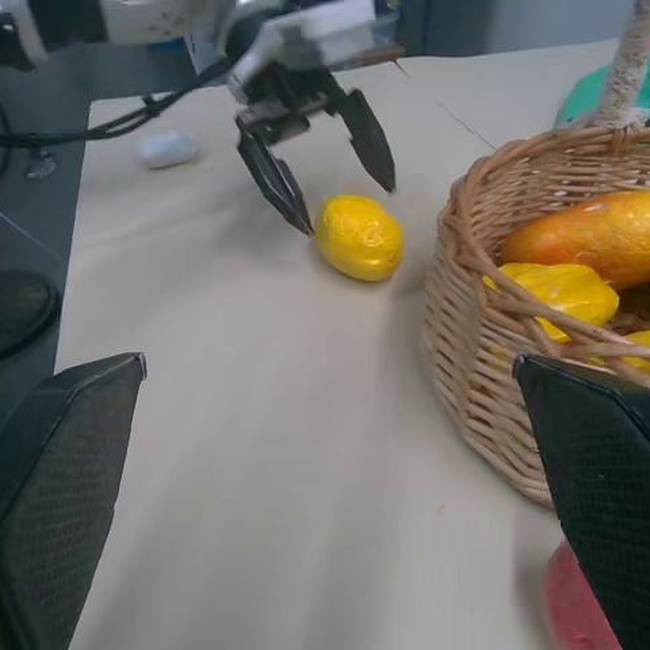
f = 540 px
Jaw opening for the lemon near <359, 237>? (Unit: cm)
6.1cm
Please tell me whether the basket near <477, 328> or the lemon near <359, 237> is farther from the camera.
The lemon
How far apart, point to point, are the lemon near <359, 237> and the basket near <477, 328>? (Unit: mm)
131mm
